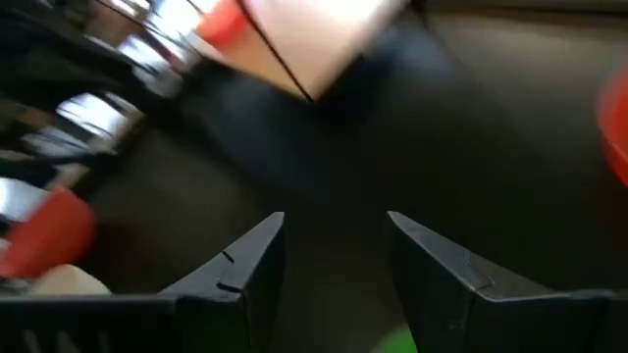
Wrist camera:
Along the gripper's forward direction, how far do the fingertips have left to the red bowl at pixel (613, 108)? 13.1 cm ahead.
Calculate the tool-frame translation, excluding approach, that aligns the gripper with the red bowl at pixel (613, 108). Move 20.2 cm right and 2.3 cm up.
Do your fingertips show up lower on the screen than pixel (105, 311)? No.
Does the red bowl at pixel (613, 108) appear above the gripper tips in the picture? Yes.
